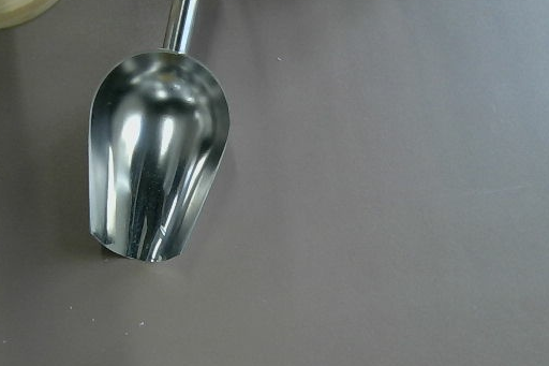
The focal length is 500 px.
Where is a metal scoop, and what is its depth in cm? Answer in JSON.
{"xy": [160, 108], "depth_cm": 35.4}
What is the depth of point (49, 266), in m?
0.372
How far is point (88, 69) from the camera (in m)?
0.386
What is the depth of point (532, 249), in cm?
37.7
